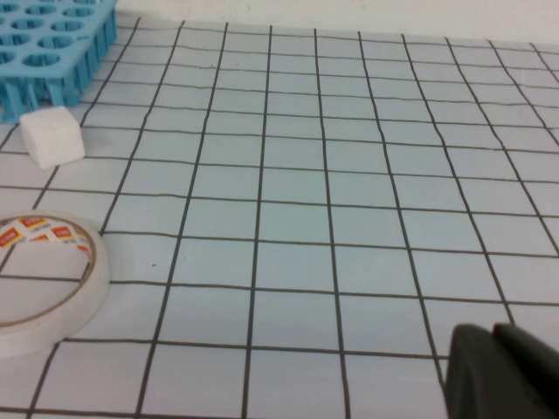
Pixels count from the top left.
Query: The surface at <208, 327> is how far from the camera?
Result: Close to 11.0 inches.
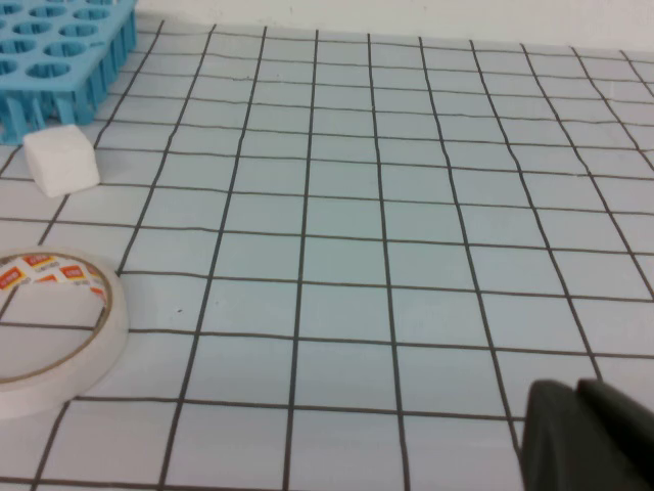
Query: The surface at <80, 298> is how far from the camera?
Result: Close to 12.2 inches.
